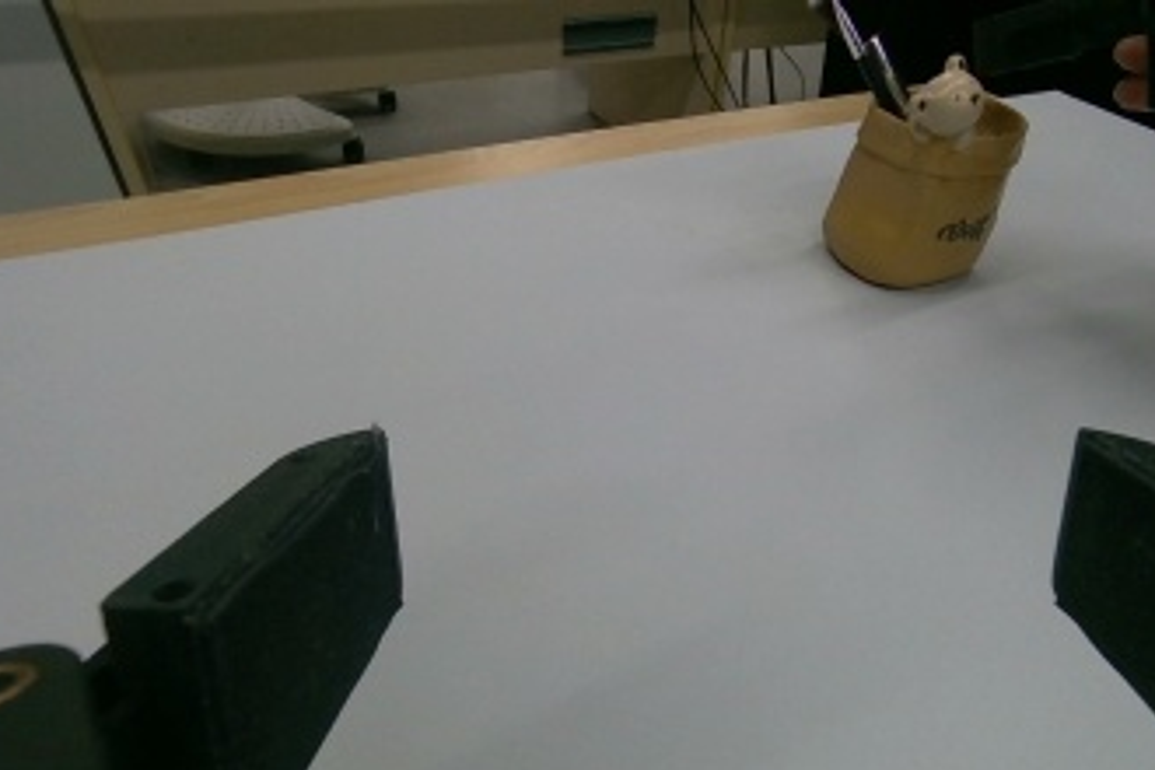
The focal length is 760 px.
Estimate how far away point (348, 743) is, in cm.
19.0
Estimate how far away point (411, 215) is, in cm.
40.3
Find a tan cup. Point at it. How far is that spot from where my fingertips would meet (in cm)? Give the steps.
Where the fingertips would meet: pixel (712, 469), depth ≈ 11.4 cm
Tan cup: pixel (911, 211), depth ≈ 35.5 cm
Ahead = object depth - fingertip depth = 35.5 - 11.4 = 24.1 cm
Right of the fingertips ≈ 11.4 cm
Down from the fingertips ≈ -10.5 cm
Straight-line distance = √(ahead² + right² + down²) = √(24.1² + 11.4² + (-10.5)²) = 28.7 cm
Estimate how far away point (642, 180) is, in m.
0.457
